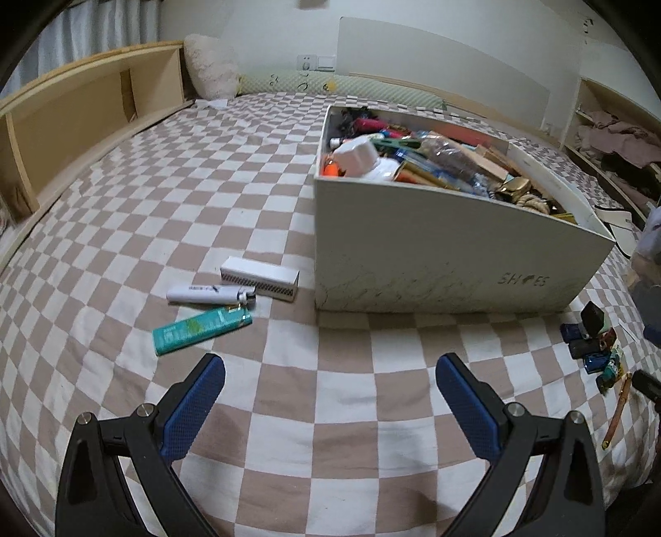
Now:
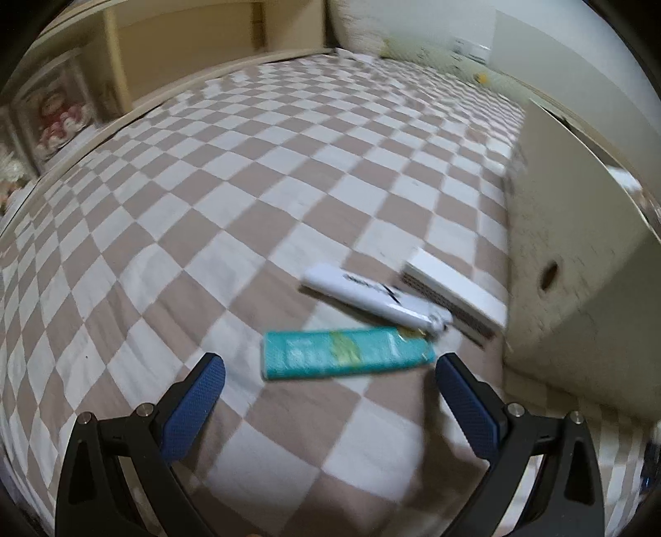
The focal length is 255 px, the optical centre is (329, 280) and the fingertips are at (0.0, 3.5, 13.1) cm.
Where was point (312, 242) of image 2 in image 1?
[174, 276]
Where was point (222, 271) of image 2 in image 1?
[127, 308]
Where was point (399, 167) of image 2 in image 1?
[232, 203]
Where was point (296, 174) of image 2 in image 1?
[160, 235]
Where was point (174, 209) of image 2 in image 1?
[91, 281]
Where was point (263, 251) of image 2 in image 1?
[147, 290]
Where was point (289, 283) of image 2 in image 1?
[163, 302]
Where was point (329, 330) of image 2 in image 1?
[185, 319]
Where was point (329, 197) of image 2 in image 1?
[182, 244]
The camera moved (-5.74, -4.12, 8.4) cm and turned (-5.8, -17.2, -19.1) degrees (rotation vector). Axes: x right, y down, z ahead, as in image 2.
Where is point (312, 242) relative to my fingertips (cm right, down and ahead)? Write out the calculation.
Match in image 1: (174, 276)
Lens distortion: too large to triangulate
Depth ≈ 15.5 cm
Right of the camera = (x - centre x) * depth / focal length = (312 - 329) * 15.5 / 255 = -1.0 cm
Down from the camera = (y - centre y) * depth / focal length = (242 - 280) * 15.5 / 255 = -2.3 cm
From the fingertips = (right, down, depth) - fingertips = (-1.0, -2.3, 15.5) - (0.0, 3.5, 13.1) = (-1.0, -5.8, 2.4) cm
Between the fingers? no
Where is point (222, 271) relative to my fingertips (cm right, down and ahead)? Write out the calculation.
Match in image 1: (127, 308)
Lens distortion: too large to triangulate
Depth ≈ 13.7 cm
Right of the camera ≈ -6.1 cm
Down from the camera ≈ -0.5 cm
From the fingertips = (right, down, depth) - fingertips = (-6.1, -0.5, 13.7) - (0.0, 3.5, 13.1) = (-6.1, -4.0, 0.6) cm
Between the fingers? no
